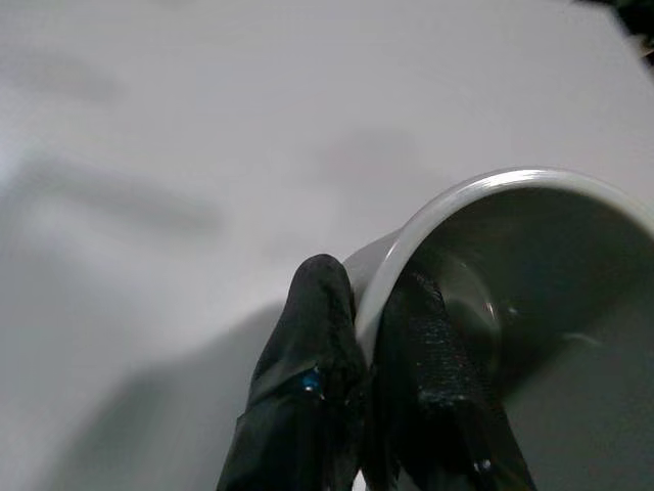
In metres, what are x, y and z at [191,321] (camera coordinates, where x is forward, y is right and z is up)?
(0.157, -0.051, -0.030)

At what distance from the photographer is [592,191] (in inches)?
3.19

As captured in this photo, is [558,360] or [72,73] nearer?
[558,360]

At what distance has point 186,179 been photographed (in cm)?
18.4

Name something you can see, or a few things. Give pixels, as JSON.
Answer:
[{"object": "mug", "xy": [532, 267]}]

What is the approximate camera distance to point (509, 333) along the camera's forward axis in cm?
14.8

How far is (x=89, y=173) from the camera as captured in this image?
17.2cm

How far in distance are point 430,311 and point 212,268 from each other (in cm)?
12.0

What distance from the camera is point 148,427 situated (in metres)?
0.138

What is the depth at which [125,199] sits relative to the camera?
172mm

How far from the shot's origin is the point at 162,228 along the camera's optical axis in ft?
0.562

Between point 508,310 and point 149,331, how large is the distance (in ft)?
0.423

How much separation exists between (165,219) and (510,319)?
0.458 feet

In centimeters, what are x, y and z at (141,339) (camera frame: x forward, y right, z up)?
(15.1, -6.7, -3.5)

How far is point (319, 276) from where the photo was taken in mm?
73

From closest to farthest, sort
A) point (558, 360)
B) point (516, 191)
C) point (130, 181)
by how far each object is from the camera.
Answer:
point (516, 191) < point (558, 360) < point (130, 181)

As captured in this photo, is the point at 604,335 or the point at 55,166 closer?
the point at 604,335
